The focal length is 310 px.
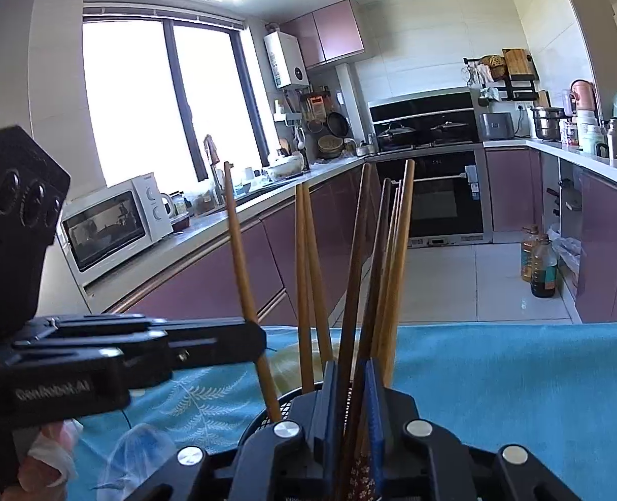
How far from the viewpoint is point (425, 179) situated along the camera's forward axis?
2.188 m

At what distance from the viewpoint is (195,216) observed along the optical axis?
153.6cm

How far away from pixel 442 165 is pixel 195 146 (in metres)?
1.702

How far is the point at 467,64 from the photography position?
210.2 cm

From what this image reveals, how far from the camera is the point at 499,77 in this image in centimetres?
197.8

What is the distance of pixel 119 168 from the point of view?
133.9 centimetres

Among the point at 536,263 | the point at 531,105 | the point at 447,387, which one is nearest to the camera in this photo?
the point at 447,387

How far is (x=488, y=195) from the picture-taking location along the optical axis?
78.50 inches

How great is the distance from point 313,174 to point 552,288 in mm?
1523

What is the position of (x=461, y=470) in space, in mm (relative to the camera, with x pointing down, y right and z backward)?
(47, 32, -49)

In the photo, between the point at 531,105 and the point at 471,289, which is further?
the point at 531,105

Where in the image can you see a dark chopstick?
[354, 298]

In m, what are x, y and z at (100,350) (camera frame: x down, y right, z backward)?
(0.029, -0.070, -0.082)

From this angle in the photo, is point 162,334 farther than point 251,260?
No

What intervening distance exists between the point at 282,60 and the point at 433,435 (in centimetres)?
273.9

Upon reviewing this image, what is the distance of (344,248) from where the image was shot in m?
1.944

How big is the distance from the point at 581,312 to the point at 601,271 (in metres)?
0.342

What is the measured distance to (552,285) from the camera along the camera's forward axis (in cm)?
129.9
